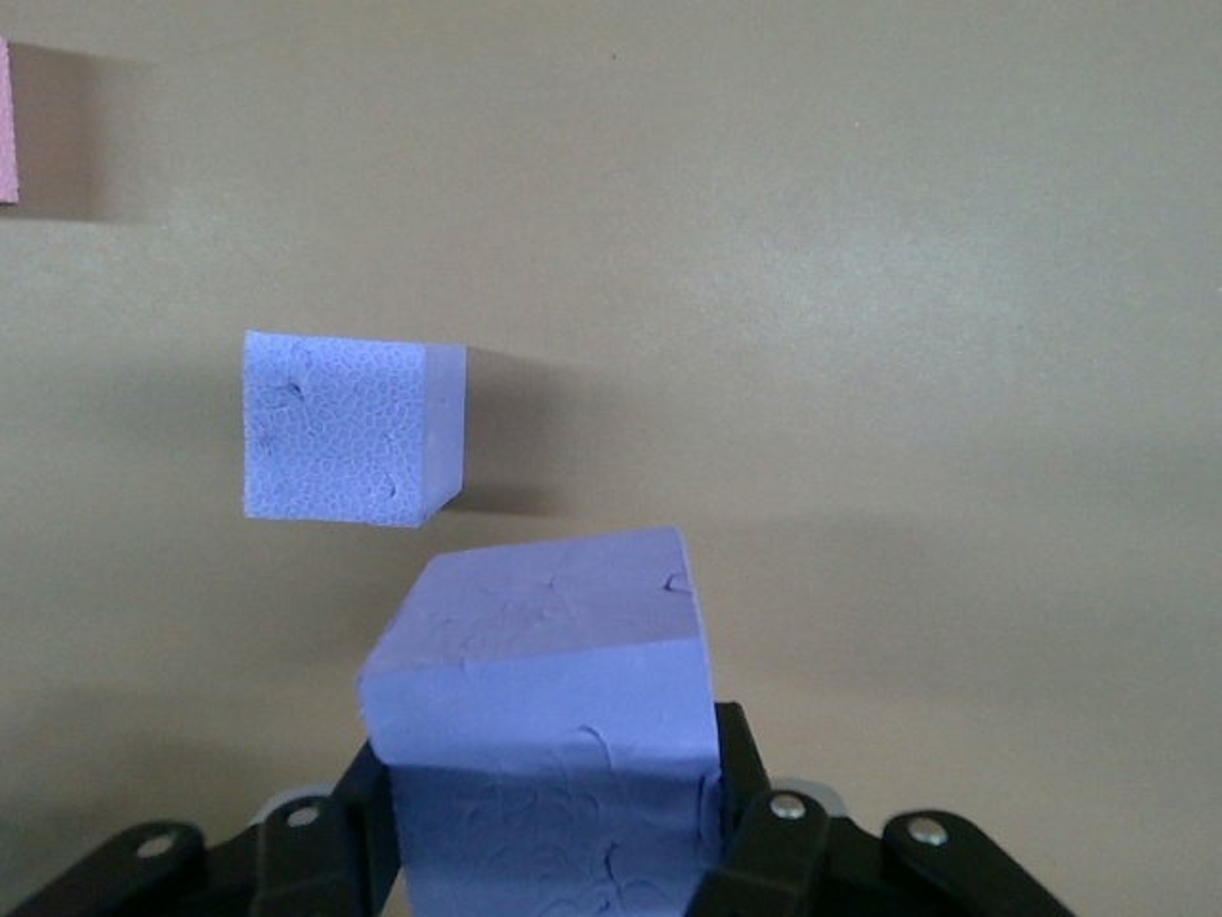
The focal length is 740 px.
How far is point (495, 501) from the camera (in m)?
0.305
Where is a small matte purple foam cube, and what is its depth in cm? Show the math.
Position in the image: (354, 421)
Opposite edges: (347, 520), (357, 341)
Apparent size = √((357 - 347)² + (520 - 341)²) = 179 px
Physical size ≈ 5.9 cm
Depth = focal length · physical size / apparent size = 740 · 5.9 / 179 = 24.4 cm
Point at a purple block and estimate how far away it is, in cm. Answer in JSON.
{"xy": [537, 692], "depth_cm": 11.8}
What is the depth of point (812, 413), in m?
0.298
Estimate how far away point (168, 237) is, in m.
0.290
